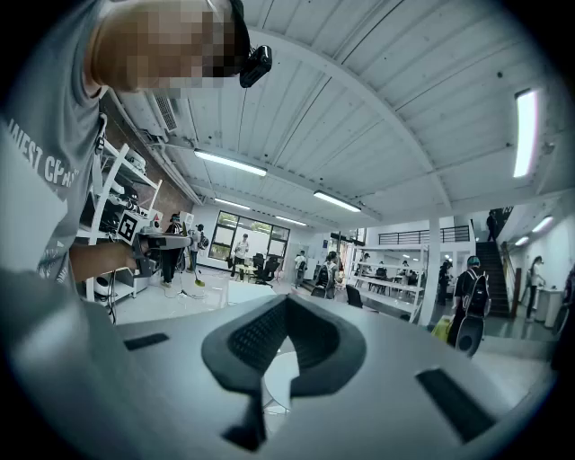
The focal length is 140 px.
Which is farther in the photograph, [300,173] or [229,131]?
[300,173]

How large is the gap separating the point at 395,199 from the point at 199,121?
3.422m

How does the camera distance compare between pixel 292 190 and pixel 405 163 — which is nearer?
pixel 405 163

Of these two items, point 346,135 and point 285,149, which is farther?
point 285,149

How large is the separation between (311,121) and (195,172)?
262.1cm

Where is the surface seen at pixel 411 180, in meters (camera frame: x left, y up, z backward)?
(-1.904, 0.771, -1.611)

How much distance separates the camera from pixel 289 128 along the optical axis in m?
1.401

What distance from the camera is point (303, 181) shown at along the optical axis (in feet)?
7.656

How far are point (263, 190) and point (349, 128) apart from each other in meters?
2.082

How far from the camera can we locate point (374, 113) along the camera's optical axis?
3.220 feet

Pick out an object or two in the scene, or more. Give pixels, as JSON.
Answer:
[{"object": "table", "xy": [270, 383]}]

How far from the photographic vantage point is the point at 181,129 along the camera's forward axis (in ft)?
4.763

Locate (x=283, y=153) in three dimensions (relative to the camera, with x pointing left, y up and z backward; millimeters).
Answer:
(60, 1105, -1808)

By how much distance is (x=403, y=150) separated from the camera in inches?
48.43

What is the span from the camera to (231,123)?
55.25 inches

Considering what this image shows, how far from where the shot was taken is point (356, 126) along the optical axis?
118.7 centimetres

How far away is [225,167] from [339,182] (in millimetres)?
2086

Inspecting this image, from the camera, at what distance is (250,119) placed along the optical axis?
1345mm
